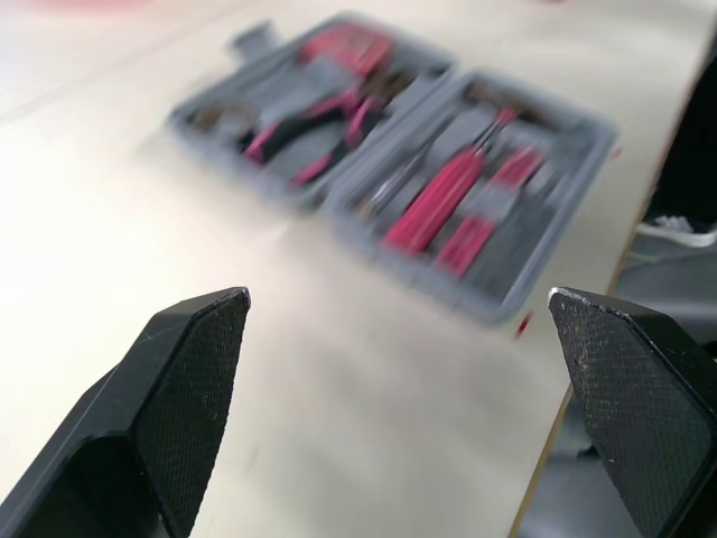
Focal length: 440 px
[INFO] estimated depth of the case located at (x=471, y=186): 27.0 centimetres.
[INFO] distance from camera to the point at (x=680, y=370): 6.3 centimetres.
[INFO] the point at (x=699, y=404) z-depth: 5.9 centimetres.
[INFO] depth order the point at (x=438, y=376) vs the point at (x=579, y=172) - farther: The point at (x=579, y=172).
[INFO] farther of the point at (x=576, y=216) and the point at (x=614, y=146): The point at (x=614, y=146).
